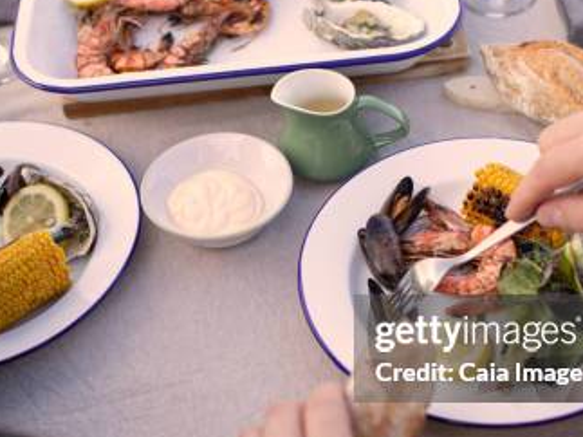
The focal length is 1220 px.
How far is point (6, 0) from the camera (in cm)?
110.6
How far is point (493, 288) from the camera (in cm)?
79.2
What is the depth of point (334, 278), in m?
0.82
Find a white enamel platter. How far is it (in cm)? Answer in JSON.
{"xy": [450, 183], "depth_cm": 88.6}
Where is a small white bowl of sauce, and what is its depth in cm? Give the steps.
Pixel: (217, 188)
Edge pixels: (139, 199), (291, 177)
Span in pixels = sqrt((291 - 139)^2 + (199 - 177)^2) = 154 px
Real span ≈ 11.2 cm
Distance = focal length * real span / span in pixels = 1220 * 11.2 / 154 = 88.7 cm
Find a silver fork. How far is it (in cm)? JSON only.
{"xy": [444, 264], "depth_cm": 79.2}
